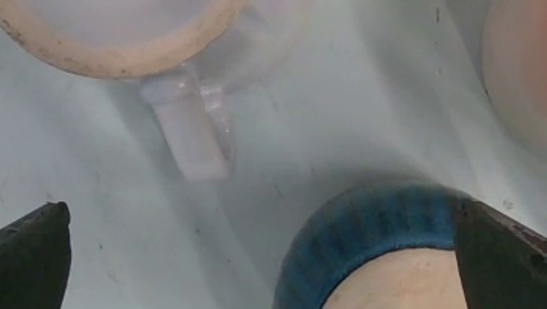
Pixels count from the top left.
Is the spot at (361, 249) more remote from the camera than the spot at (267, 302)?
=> No
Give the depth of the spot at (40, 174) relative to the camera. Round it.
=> 10 inches
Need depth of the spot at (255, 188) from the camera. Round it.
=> 9 inches
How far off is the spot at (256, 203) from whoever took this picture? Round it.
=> 9 inches
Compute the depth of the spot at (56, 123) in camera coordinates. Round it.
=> 9 inches
